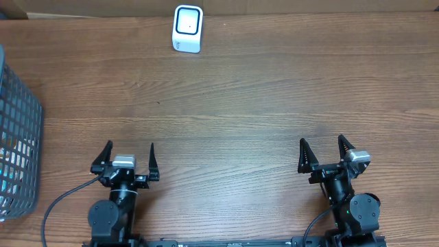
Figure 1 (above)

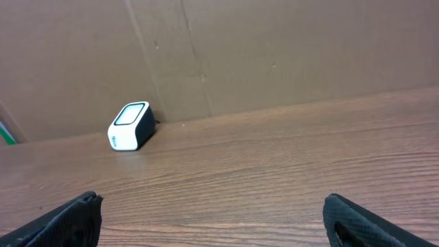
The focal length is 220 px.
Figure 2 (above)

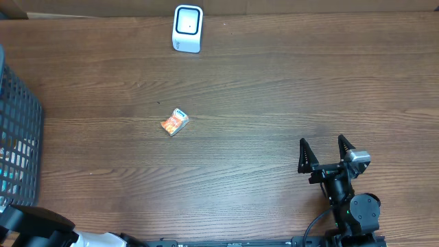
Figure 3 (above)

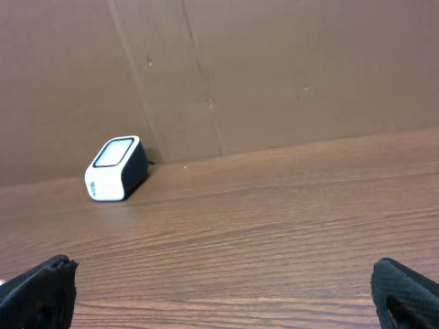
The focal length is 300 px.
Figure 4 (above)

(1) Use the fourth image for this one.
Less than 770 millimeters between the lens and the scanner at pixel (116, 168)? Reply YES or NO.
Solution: YES
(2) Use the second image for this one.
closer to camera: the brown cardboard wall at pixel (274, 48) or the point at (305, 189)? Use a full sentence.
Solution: Comparing the brown cardboard wall at pixel (274, 48) with the point at (305, 189), the nearer to the camera is the point at (305, 189).
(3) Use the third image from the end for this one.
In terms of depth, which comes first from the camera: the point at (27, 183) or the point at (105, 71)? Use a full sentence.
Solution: The point at (27, 183) and the point at (105, 71) differ in depth, and the closer of them is the point at (27, 183).
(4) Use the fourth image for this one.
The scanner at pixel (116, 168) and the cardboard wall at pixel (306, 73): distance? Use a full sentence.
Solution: The 3D distance between the scanner at pixel (116, 168) and the cardboard wall at pixel (306, 73) comes to 397 millimeters.
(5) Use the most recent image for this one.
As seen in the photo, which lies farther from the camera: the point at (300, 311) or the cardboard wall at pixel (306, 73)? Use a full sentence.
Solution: Between the cardboard wall at pixel (306, 73) and the point at (300, 311), the one that lies farther from the camera is the cardboard wall at pixel (306, 73).
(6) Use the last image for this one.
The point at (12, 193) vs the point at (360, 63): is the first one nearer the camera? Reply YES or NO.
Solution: NO
